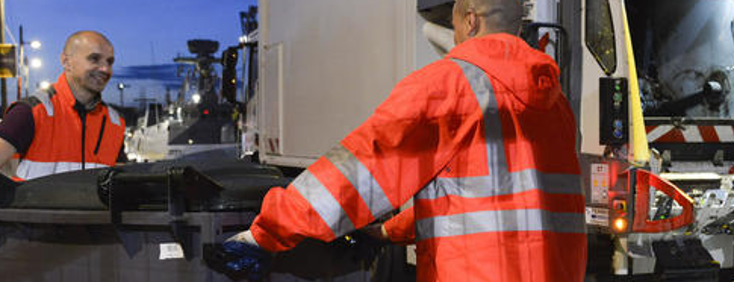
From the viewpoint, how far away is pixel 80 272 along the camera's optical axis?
2516 mm

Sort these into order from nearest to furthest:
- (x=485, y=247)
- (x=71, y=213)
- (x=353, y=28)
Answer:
(x=485, y=247), (x=71, y=213), (x=353, y=28)

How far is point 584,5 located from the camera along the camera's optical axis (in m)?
5.01

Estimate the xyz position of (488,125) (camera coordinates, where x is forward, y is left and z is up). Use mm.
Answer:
(2119, -294, 39)

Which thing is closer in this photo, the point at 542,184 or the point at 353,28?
the point at 542,184

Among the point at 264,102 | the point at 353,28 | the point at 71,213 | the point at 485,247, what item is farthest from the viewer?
the point at 264,102

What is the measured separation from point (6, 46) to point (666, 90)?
52.3 feet

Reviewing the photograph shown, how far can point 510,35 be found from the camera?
228cm

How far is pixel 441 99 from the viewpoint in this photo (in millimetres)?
2090

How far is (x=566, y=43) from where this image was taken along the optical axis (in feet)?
16.1

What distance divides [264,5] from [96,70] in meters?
5.00

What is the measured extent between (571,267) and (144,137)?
990 inches

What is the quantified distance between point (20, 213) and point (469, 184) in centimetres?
134

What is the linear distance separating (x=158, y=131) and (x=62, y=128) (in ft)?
72.7

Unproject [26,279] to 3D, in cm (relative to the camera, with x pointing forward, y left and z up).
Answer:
(264, 98, -40)

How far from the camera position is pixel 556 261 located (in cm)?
216

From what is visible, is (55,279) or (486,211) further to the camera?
(55,279)

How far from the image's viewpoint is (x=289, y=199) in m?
2.07

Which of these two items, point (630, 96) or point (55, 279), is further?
point (630, 96)

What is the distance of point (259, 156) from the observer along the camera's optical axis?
8903 millimetres

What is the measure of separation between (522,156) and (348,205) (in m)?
0.44

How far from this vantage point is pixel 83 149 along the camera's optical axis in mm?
3780

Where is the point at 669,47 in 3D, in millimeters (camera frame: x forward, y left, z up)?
(6534, -2298, 709)
